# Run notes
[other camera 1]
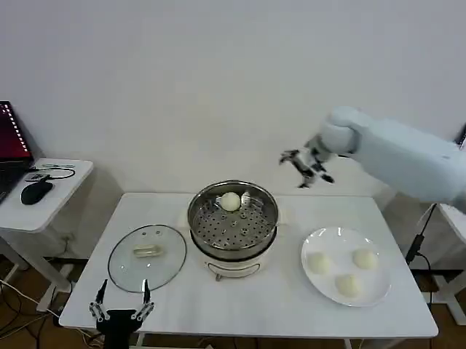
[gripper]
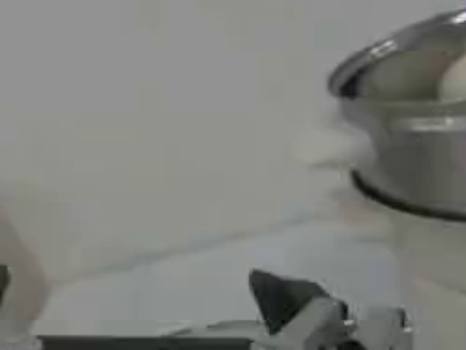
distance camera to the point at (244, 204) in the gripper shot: 808 mm
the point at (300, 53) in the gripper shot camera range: 745 mm
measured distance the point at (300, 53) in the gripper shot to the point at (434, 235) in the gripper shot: 385 mm
